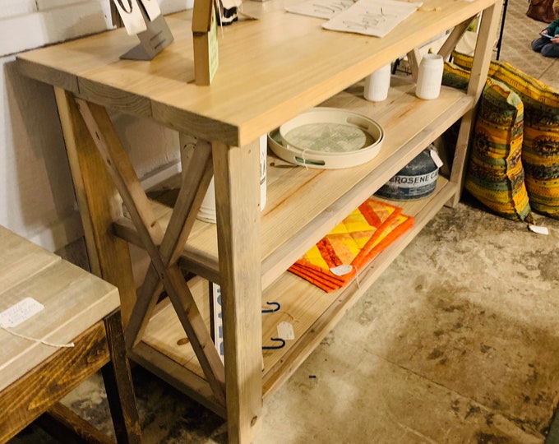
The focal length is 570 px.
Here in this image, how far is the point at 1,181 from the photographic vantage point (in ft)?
3.87

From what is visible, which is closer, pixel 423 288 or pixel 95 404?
pixel 95 404

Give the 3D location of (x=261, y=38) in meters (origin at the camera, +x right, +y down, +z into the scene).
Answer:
(-0.04, -0.41, 1.26)

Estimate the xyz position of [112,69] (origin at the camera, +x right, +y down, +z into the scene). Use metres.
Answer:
(-0.31, -0.28, 1.06)

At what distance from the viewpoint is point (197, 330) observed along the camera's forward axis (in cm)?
124

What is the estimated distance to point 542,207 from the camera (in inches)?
89.9

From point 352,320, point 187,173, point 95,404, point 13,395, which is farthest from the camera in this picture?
point 352,320

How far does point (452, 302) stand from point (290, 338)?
2.04 feet

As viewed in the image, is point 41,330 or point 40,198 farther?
point 40,198

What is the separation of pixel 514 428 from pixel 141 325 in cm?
96

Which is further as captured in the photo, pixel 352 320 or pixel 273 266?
pixel 352 320

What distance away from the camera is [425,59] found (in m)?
1.93

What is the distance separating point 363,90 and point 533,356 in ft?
3.36

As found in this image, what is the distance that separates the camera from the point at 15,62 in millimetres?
1127

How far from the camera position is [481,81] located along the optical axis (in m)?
2.07

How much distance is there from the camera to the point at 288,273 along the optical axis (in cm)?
175

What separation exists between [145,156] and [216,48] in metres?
0.52

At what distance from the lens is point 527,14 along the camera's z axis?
18.0 ft

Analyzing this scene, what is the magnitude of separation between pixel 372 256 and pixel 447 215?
0.70 metres

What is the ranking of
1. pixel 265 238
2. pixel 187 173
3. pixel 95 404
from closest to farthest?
pixel 187 173 < pixel 265 238 < pixel 95 404

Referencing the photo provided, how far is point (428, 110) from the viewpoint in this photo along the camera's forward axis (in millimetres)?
1893

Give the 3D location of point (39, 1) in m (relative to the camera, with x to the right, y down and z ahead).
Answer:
(-0.48, -0.44, 1.13)

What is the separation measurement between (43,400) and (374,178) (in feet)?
3.21
